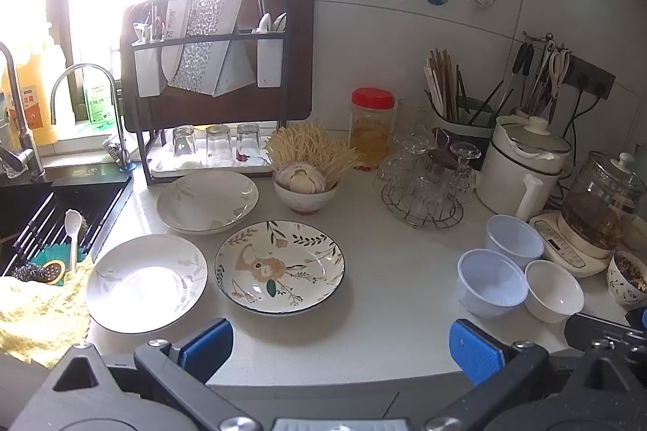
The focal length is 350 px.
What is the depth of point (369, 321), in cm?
46.0
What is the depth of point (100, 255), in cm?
48.1
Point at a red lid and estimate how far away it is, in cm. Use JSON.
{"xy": [365, 96], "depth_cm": 68.1}
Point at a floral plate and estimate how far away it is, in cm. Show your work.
Pixel: (281, 267)
Edge pixels: (215, 268), (344, 268)
Size in pixels = 344 - 215 = 129 px
True size ≈ 18.2 cm
Depth = focal length · true size / size in pixels = 350 · 18.2 / 129 = 49.4 cm
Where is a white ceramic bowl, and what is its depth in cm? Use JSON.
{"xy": [492, 284], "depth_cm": 53.5}
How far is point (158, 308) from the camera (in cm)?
42.4
